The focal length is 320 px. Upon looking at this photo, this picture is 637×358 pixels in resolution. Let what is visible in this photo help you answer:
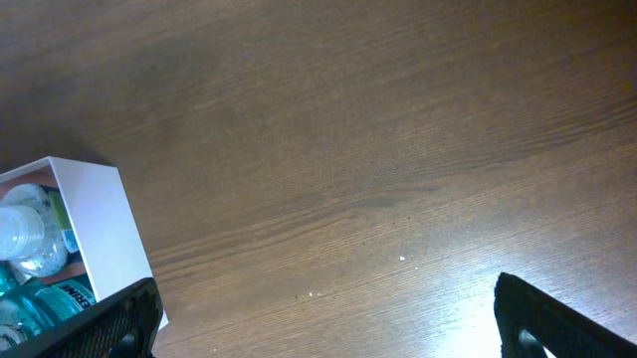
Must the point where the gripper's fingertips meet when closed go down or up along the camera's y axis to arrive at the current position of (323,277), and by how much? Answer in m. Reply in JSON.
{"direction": "down", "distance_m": 0.076}

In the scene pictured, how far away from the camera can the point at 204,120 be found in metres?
0.376

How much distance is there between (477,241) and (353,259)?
0.449 feet

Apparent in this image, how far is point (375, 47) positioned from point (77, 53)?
14.23 inches

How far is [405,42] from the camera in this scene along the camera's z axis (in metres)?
0.375

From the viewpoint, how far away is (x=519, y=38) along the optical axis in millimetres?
370

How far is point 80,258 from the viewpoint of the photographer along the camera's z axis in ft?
0.961

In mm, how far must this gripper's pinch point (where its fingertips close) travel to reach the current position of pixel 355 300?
280

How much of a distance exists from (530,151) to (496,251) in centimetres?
11.8

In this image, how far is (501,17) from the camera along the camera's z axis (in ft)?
1.222

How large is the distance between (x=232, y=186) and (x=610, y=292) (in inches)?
16.79

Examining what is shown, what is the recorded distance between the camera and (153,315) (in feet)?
0.298

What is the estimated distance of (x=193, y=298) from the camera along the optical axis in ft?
1.182

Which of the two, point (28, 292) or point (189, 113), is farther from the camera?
point (189, 113)

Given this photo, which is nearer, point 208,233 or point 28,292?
point 28,292

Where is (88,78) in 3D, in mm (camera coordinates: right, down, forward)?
(-275, -121, 387)

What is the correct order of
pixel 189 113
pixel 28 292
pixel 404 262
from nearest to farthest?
pixel 28 292
pixel 404 262
pixel 189 113

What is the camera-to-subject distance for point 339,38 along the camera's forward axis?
0.378 m

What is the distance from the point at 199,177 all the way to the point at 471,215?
30.9 cm

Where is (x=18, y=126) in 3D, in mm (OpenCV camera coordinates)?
(-358, -62, 385)

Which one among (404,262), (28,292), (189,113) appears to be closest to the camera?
(28,292)

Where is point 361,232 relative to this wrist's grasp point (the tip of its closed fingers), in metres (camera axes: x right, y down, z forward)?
(0.051, 0.026, 0.264)

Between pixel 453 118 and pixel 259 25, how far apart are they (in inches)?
9.91

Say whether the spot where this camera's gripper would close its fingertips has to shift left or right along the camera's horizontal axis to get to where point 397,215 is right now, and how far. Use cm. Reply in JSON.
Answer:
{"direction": "right", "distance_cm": 9.1}

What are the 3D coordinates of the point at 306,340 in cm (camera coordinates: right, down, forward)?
(-1.0, 17.8, 35.2)

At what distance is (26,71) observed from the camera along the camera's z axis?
391 millimetres
